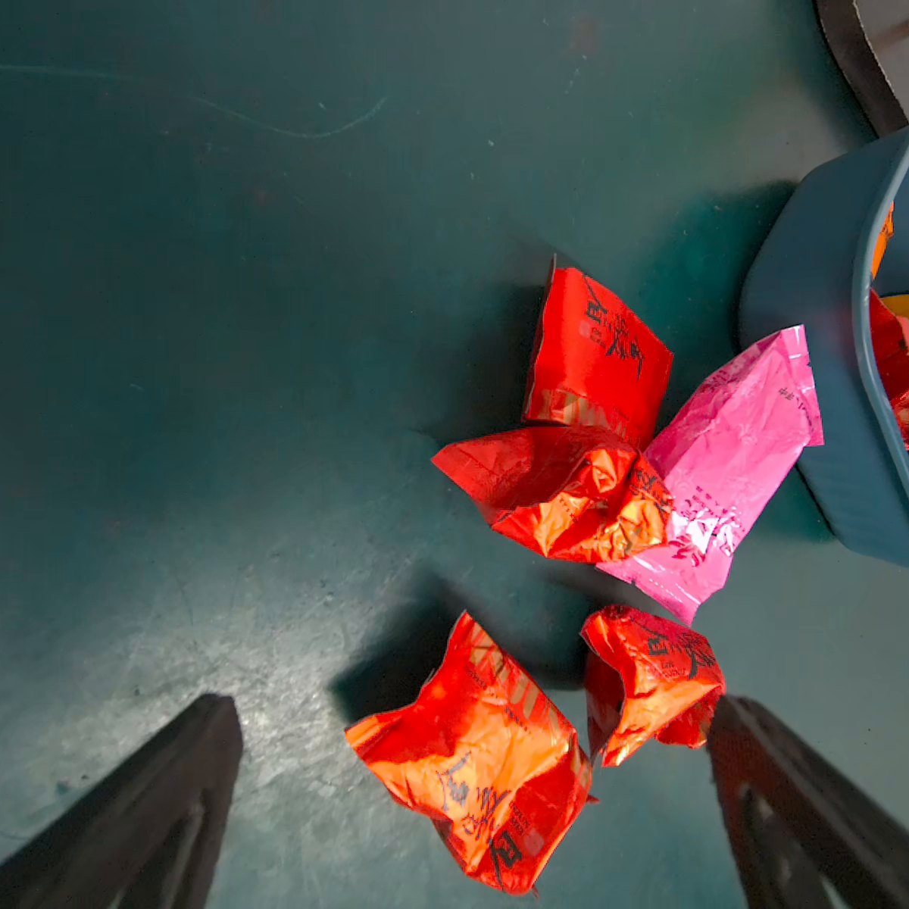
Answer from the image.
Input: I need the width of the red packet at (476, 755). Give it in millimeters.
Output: 66 millimeters.
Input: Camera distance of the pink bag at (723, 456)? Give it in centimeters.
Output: 20.1 centimeters.
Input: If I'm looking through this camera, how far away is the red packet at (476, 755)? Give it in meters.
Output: 0.164 meters.
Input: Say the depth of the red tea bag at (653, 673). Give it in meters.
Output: 0.183 meters.
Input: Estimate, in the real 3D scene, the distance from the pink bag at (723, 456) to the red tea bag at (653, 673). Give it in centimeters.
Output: 8.3 centimeters.
